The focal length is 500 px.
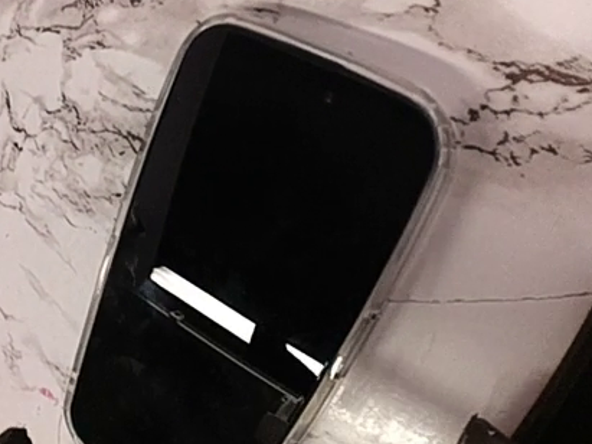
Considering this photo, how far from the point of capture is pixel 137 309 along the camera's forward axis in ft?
0.439

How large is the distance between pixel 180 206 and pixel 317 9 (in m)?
0.062

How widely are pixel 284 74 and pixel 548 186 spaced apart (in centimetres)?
6.4

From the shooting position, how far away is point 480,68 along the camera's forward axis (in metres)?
0.103

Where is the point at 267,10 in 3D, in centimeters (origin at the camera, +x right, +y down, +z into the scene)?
(-0.7, -5.6, 12.4)

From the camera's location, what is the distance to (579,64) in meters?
0.094

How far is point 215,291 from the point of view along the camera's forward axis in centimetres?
12.3

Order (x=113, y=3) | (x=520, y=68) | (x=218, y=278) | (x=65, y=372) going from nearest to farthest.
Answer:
(x=520, y=68), (x=218, y=278), (x=113, y=3), (x=65, y=372)

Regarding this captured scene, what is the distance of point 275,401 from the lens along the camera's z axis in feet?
0.387

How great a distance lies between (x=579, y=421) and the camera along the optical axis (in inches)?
3.43

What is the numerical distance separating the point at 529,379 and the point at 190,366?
0.282 ft

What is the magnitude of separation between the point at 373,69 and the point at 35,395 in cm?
17.9

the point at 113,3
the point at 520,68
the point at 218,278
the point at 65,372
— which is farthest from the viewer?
the point at 65,372

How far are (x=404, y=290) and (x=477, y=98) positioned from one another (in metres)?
0.047

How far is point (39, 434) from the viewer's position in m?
0.180

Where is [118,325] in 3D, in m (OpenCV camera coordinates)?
(-0.052, 0.031, 0.138)

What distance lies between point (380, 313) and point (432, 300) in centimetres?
1.3

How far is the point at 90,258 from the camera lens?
0.517 feet

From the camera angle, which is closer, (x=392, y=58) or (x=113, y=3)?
(x=392, y=58)

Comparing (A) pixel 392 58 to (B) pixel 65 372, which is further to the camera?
(B) pixel 65 372

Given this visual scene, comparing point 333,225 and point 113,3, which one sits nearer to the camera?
point 333,225

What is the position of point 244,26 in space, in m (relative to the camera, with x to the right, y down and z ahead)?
(-0.012, -0.048, 0.115)

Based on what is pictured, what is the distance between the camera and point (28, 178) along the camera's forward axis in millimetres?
170
